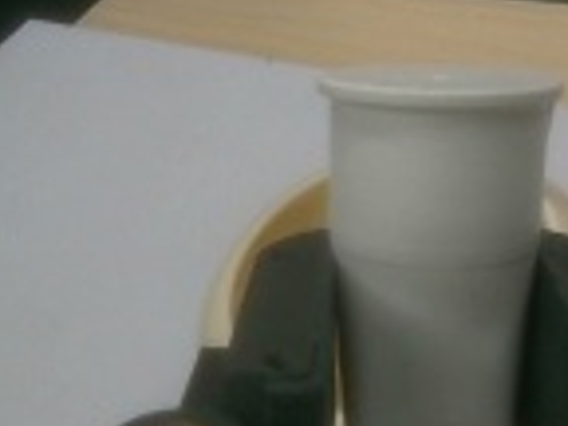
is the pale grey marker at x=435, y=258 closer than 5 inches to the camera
yes
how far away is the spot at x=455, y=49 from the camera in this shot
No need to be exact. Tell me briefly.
18 inches from the camera.
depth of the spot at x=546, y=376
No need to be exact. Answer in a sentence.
The spot at x=546, y=376 sits about 3 inches away.
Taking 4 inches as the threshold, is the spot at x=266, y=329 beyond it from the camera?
no
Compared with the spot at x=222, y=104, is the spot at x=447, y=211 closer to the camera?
yes
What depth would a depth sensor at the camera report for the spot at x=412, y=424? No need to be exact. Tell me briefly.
3 inches, roughly.
